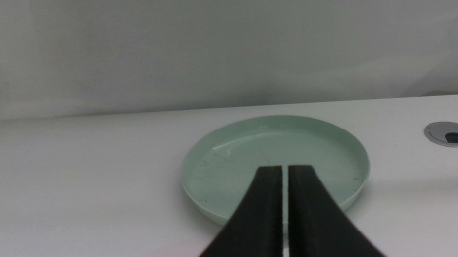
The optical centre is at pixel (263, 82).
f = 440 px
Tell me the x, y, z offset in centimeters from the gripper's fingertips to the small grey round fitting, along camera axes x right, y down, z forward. (20.9, 2.7, 38.6)
